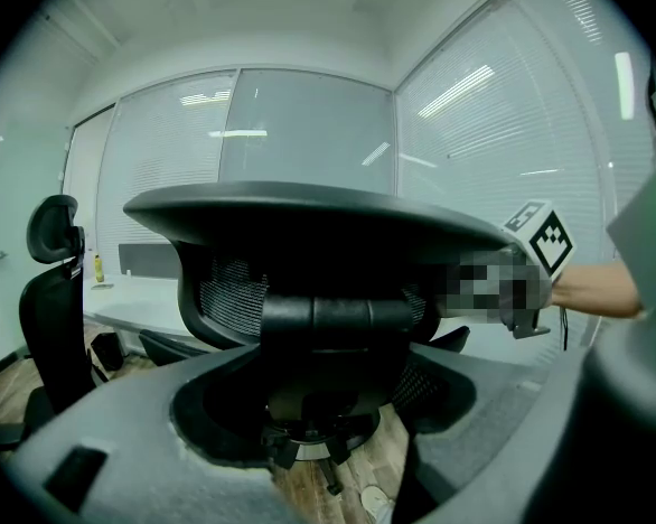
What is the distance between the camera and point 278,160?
99.3 cm

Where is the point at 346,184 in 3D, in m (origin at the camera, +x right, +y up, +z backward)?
(0.128, 0.542, -1.111)

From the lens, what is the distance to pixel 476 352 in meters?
0.562

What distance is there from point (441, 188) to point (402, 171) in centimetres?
41.1

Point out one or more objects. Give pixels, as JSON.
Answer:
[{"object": "mesh backrest", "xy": [305, 221]}]

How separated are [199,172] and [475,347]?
1836 mm

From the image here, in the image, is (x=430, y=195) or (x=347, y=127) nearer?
(x=430, y=195)

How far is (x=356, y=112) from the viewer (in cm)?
103.2

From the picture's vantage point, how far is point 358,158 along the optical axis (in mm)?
1097

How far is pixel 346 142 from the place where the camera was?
1060 millimetres

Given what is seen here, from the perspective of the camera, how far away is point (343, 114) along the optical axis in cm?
101.6

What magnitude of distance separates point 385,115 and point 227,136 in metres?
1.204

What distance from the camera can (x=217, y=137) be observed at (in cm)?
87.0

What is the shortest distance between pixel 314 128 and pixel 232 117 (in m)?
0.586

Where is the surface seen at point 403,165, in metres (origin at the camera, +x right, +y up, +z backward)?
(0.550, 0.708, -1.076)

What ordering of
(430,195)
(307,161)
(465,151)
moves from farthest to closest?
1. (307,161)
2. (430,195)
3. (465,151)

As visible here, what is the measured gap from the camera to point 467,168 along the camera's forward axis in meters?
0.613

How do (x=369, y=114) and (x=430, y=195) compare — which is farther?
(x=369, y=114)
